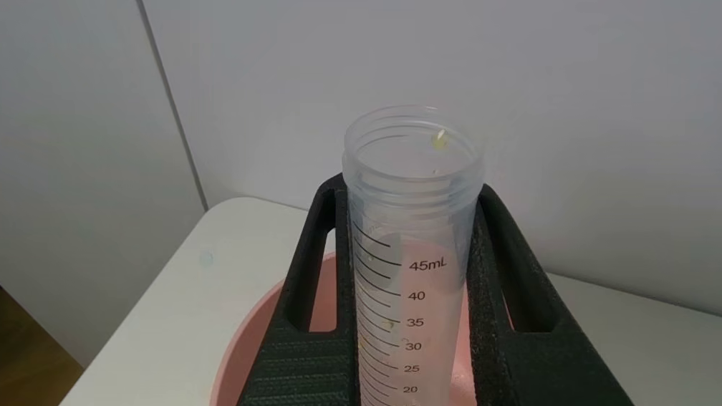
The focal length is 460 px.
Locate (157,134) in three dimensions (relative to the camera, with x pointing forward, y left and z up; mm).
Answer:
(326, 143, 48)

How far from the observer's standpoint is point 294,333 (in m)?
0.08

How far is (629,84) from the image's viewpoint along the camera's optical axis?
20.7 centimetres

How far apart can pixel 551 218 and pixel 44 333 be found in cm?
126.4

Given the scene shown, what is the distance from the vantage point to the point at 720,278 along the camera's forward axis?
0.27 metres

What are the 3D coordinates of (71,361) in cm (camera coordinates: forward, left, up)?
(106.6, 67.0, -36.7)

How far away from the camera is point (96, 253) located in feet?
1.64

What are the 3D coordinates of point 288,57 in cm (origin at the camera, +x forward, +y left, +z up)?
(24.9, 3.9, 7.8)

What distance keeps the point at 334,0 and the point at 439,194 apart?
15.3 centimetres

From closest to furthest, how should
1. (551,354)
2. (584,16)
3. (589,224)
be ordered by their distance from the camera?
(551,354) < (584,16) < (589,224)

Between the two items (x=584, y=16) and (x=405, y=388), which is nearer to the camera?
(x=405, y=388)

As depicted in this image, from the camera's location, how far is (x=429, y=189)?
10.1 centimetres

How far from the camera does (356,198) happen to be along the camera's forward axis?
110mm

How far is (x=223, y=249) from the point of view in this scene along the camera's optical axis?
323 mm

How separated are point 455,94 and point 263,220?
0.17 m

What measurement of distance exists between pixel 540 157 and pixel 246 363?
0.18 meters

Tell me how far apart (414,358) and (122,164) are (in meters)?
0.32

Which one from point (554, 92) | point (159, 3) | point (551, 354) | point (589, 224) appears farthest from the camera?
point (589, 224)

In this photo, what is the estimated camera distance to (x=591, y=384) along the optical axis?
68 millimetres

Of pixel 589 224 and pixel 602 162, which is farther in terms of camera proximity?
pixel 589 224

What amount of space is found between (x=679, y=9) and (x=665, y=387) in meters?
0.20

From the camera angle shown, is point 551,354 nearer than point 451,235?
Yes

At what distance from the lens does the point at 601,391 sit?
2.64 inches
